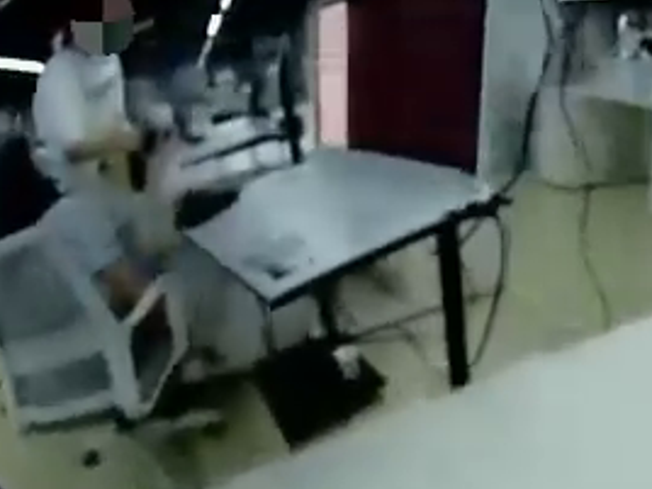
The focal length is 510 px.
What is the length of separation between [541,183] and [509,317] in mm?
1856

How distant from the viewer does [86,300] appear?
3.740ft

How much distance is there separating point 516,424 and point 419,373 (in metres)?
1.350

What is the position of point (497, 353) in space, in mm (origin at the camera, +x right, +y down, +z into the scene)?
(603, 383, 1711)

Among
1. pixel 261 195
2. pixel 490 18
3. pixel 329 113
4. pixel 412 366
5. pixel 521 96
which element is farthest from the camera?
pixel 521 96

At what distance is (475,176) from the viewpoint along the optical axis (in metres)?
0.505

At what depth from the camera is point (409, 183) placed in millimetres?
546

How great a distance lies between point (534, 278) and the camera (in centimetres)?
218.6

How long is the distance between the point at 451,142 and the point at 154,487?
1.420 meters

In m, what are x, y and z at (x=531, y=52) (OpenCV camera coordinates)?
(1.437, -1.580, 3.632)

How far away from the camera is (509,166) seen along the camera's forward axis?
374.1cm

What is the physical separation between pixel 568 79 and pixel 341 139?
10.657 ft

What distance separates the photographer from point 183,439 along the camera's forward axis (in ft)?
5.348

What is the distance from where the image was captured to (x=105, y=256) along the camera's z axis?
1.305m

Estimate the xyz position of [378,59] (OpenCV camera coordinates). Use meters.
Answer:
(0.048, -0.227, 0.604)

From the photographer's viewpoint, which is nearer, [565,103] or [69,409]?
[69,409]

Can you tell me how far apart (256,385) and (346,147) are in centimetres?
128.7

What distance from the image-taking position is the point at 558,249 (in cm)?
243.0

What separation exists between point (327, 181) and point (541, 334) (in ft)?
4.763

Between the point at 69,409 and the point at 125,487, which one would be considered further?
the point at 125,487

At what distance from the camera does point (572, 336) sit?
67.65 inches

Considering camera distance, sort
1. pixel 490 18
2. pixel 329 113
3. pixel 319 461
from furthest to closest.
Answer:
pixel 329 113, pixel 490 18, pixel 319 461

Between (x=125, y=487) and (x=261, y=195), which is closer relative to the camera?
(x=261, y=195)
